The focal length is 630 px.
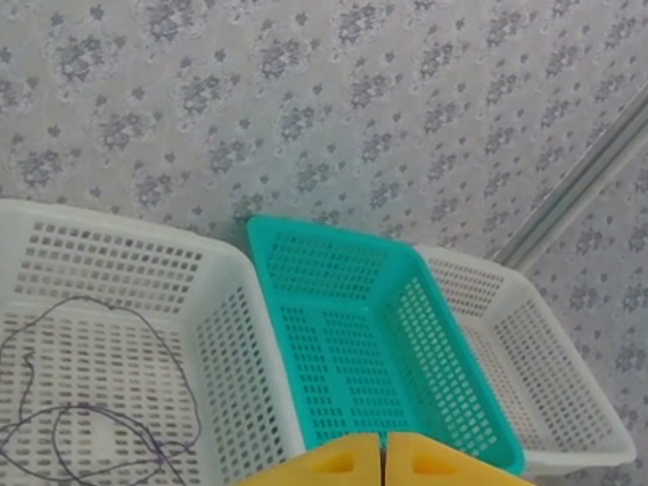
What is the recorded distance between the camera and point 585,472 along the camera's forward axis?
0.889 metres

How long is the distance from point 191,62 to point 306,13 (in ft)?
0.398

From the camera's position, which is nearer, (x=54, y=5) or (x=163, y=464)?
(x=54, y=5)

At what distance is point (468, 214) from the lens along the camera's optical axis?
3.041ft

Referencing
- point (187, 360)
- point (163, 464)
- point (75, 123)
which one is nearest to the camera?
point (163, 464)

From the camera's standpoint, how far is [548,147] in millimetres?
879

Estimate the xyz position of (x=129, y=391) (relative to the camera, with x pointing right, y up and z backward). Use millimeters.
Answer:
(-184, -141, -611)

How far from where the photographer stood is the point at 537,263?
1009 millimetres

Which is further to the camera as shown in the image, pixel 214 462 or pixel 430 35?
pixel 430 35

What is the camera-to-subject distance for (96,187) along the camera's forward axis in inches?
26.66

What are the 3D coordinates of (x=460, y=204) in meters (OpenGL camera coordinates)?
(0.201, 0.056, -0.905)

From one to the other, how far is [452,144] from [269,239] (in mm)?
269

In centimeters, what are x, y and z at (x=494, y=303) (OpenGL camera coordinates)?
(28.2, -10.0, -101.8)

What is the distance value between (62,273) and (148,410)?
0.157 meters

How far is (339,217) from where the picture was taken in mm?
837

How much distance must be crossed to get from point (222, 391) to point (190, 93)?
296mm

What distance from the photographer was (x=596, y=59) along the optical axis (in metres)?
0.786

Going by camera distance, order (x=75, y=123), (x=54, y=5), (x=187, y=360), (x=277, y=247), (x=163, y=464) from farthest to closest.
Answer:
(x=277, y=247)
(x=187, y=360)
(x=75, y=123)
(x=163, y=464)
(x=54, y=5)

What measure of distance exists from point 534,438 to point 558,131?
0.439 m

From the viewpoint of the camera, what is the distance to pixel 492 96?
772mm

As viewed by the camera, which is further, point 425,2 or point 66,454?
point 425,2

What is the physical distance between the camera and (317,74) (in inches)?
26.19
